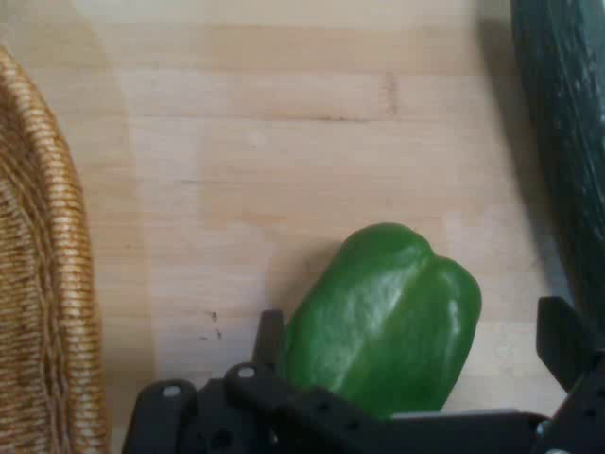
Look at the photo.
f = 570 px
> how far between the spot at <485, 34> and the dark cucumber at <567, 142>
approx. 0.078 metres
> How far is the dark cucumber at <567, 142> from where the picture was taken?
approx. 0.242 metres
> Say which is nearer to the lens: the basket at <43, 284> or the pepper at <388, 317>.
the pepper
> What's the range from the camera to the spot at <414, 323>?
approx. 0.206 metres
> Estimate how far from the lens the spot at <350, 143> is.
approx. 0.276 metres
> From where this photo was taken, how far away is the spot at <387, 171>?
approx. 0.275 metres
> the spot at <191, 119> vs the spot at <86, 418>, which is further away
the spot at <191, 119>
